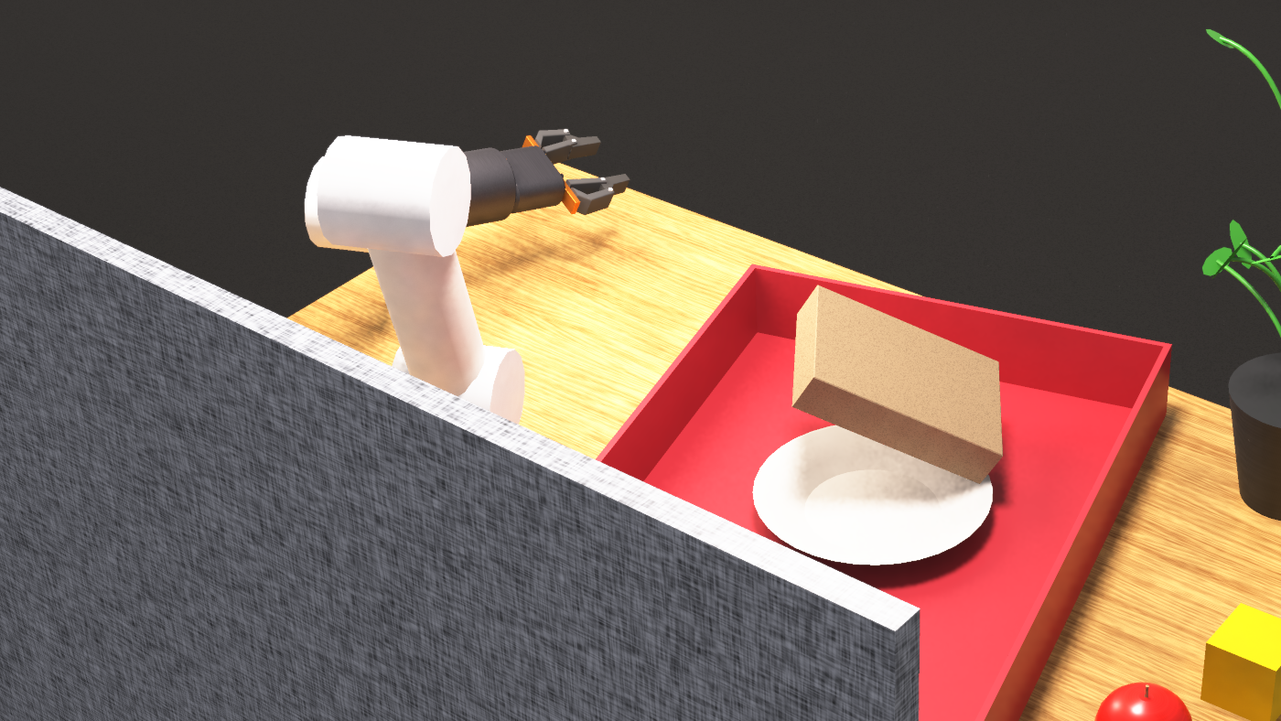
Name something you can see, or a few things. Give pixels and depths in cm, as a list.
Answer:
- plate (865, 500): 199.1 cm

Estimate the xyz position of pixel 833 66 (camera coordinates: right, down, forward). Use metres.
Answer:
(0.353, -0.540, 4.270)

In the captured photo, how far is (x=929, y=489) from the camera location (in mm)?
1999

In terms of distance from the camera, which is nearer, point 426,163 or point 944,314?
point 426,163

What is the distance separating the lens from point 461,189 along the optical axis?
183.2cm

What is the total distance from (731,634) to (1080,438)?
3.158 feet

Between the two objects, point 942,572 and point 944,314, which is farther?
point 944,314

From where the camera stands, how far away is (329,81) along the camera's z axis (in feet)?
14.220

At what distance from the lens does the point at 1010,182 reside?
387.4 cm

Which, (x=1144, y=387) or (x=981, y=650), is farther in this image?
(x=1144, y=387)

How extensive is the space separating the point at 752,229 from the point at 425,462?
2558 mm

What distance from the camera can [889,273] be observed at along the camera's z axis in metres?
3.657

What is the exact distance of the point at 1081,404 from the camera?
2.097m

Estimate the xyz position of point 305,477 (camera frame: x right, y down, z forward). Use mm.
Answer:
(-196, 68, 1360)

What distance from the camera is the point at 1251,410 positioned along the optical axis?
6.235 ft

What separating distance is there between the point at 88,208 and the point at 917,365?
7.671ft

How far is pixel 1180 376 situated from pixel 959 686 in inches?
66.33

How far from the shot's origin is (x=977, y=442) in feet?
6.378
